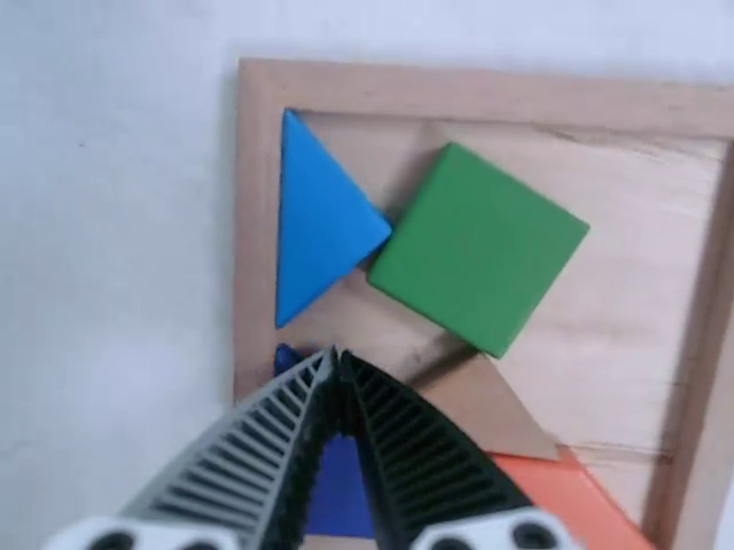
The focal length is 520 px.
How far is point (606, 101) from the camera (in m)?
0.11
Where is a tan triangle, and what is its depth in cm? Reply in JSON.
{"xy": [493, 414], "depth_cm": 12.2}
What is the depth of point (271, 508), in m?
0.08
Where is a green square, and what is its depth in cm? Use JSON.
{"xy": [476, 245], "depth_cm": 11.2}
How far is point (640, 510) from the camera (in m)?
0.13
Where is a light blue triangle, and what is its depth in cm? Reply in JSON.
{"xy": [315, 219], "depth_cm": 11.4}
